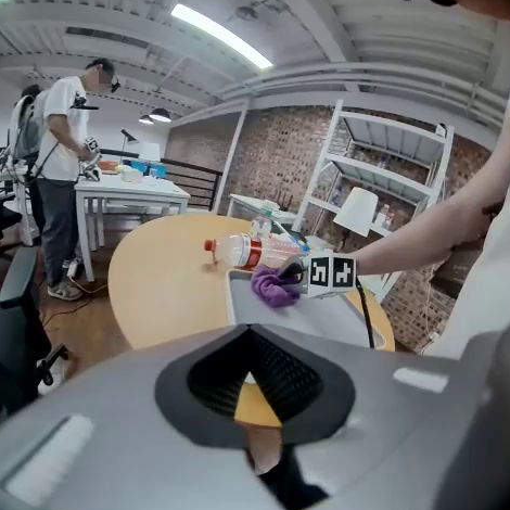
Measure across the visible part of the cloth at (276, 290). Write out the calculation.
True size ≈ 12.0 cm
Edge pixels: (253, 276), (295, 301)
Size in the image = √((295 - 253)² + (301 - 276)²) = 49 px
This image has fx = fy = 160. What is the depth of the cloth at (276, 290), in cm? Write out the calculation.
Distance = focal length × true size / size in the image = 160 × 12.0 / 49 = 39.2 cm
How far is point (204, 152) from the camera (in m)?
3.514
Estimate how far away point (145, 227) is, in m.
0.534
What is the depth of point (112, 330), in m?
0.799
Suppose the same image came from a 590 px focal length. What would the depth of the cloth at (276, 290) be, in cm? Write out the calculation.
Distance = focal length × true size / size in the image = 590 × 12.0 / 49 = 144.5 cm
